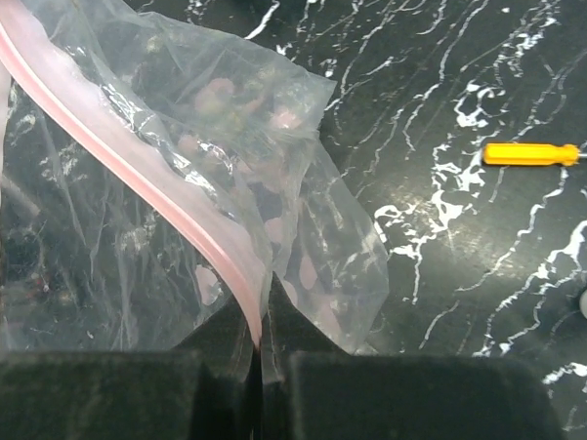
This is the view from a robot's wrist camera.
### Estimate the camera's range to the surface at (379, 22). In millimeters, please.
414

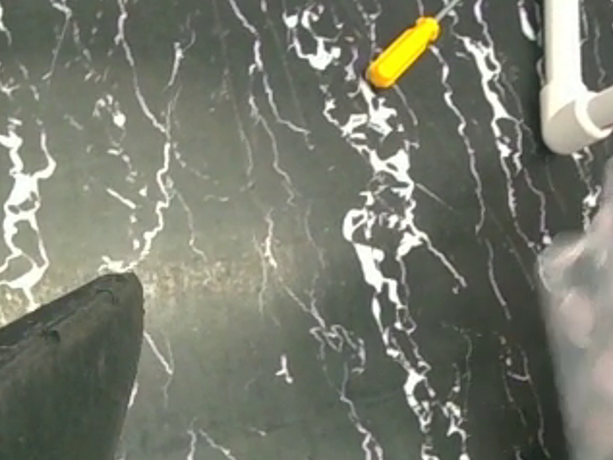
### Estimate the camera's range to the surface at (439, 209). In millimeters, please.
538

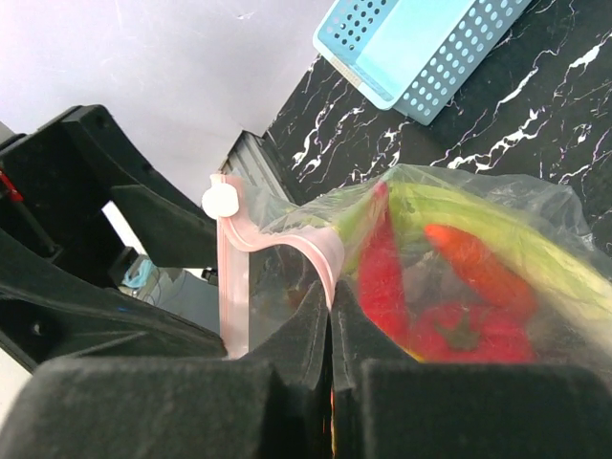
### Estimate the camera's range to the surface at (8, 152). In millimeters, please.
188

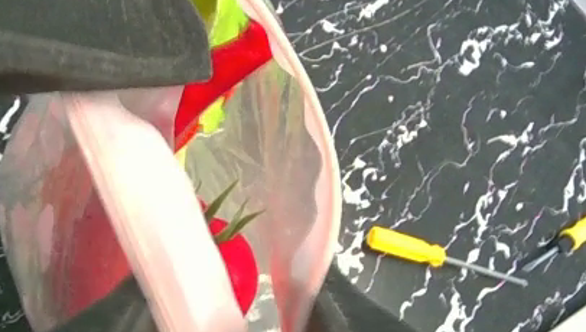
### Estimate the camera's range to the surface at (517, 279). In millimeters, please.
557

